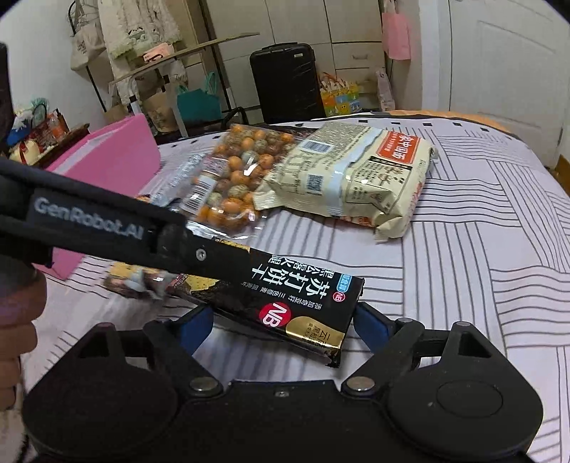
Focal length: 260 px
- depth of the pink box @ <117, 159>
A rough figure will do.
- 34 cm
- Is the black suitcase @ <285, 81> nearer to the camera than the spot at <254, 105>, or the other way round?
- the black suitcase @ <285, 81>
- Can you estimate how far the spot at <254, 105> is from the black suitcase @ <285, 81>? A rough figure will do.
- 36 cm
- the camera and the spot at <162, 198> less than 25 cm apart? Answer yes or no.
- no
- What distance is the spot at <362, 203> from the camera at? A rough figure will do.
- 20 cm
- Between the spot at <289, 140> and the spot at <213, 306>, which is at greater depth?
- the spot at <289, 140>
